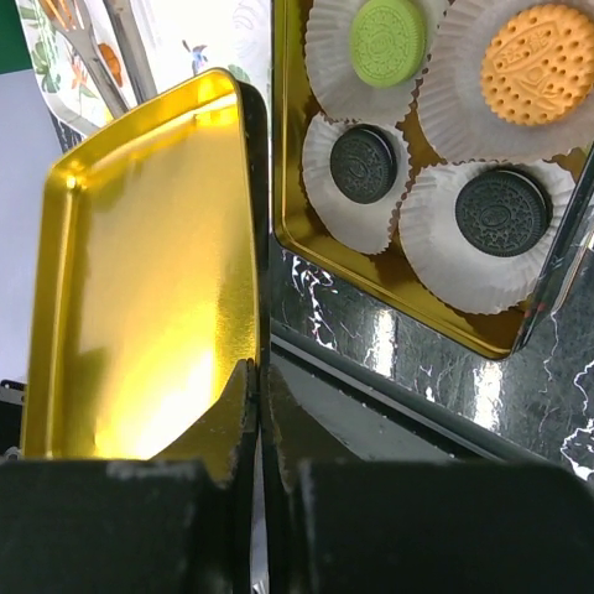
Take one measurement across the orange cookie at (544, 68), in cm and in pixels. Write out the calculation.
True size ≈ 4.6 cm
Endpoints: (503, 27), (579, 103)
Size in the image = √((579 - 503)² + (103 - 27)²) = 107 px
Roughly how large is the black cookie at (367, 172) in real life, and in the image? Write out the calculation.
True size ≈ 4.5 cm
Endpoints: (347, 131), (380, 198)
Size in the image = √((380 - 347)² + (198 - 131)²) = 75 px
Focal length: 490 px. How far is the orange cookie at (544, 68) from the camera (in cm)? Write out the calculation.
Depth = focal length · true size / size in the image = 490 · 4.6 / 107 = 21.1 cm
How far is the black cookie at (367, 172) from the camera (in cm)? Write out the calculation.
Depth = focal length · true size / size in the image = 490 · 4.5 / 75 = 29.4 cm
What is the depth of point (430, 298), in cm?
28.1
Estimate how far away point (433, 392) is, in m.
0.362
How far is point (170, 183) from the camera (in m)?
0.208
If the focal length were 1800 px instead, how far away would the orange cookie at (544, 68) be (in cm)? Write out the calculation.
Depth = focal length · true size / size in the image = 1800 · 4.6 / 107 = 77.4 cm
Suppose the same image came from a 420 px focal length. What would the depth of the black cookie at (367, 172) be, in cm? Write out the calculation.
Depth = focal length · true size / size in the image = 420 · 4.5 / 75 = 25.2 cm
